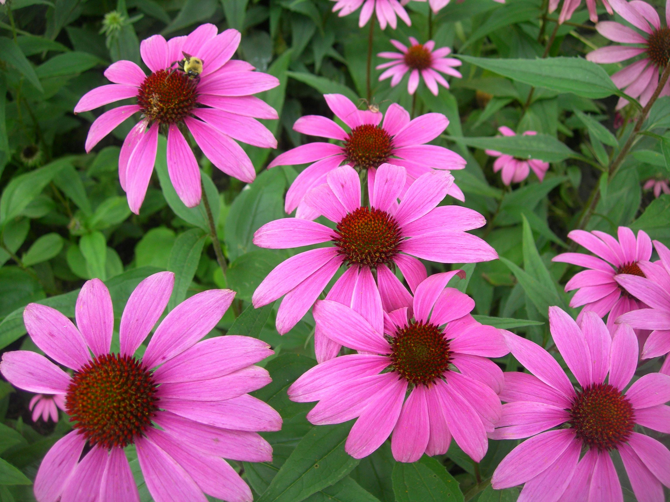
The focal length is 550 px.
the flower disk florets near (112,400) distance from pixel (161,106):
11.8 cm
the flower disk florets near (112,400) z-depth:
18.1 cm
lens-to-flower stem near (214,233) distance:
26.7 cm
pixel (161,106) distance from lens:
22.7 cm
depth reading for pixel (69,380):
19.0 cm
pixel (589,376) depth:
19.6 cm
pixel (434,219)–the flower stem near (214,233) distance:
11.4 cm
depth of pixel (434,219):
20.4 cm
